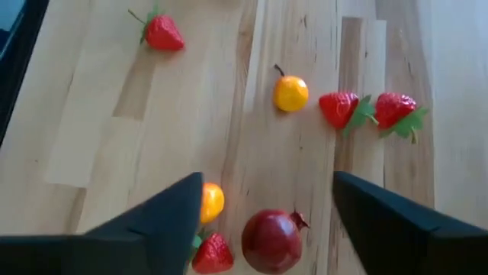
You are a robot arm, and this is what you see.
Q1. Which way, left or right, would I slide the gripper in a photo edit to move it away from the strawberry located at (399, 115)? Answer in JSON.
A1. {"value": "left"}

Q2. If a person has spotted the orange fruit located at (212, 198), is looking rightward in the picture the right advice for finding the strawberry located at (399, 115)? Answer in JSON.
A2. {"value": "yes"}

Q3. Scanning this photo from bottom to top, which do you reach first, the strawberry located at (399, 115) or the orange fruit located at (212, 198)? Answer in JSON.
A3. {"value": "the orange fruit"}

